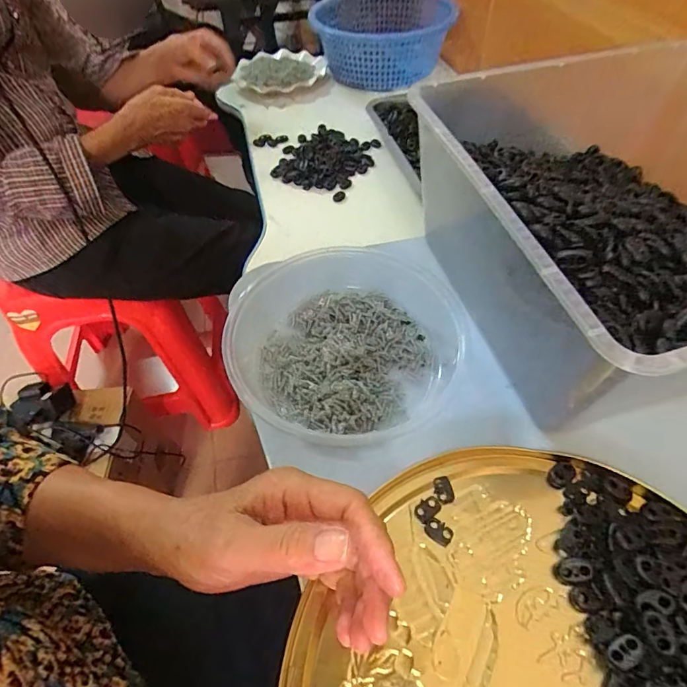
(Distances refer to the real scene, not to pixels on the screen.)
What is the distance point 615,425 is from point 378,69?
2.518 ft

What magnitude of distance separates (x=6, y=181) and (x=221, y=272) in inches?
12.80

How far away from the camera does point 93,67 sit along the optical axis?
0.816 metres

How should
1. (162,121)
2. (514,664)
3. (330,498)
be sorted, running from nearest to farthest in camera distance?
(330,498) → (514,664) → (162,121)

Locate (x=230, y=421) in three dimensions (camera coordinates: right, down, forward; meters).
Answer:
(-0.292, 0.202, 1.145)

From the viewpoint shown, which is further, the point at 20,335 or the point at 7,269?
the point at 20,335

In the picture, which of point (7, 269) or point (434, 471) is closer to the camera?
point (434, 471)

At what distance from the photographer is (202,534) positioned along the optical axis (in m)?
0.227

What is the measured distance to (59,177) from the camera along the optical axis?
61.6cm

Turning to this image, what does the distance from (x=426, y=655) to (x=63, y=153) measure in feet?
2.367

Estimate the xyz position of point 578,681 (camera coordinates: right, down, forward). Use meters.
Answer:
(0.134, 0.192, 0.253)

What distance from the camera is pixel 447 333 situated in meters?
0.407

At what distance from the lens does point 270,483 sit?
242 millimetres

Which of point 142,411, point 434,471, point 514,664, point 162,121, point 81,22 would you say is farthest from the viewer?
point 142,411

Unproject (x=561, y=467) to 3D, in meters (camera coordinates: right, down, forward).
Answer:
(0.158, 0.090, 0.322)

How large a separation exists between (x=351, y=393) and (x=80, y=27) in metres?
0.885

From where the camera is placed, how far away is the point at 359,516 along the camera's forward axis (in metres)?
0.224

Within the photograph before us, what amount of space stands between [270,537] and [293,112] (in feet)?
2.698

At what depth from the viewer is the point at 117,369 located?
1.358 meters

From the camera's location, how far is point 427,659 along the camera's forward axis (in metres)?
0.260

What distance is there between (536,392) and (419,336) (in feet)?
0.357

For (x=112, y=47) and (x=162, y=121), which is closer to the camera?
(x=162, y=121)

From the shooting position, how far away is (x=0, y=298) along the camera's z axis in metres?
0.812
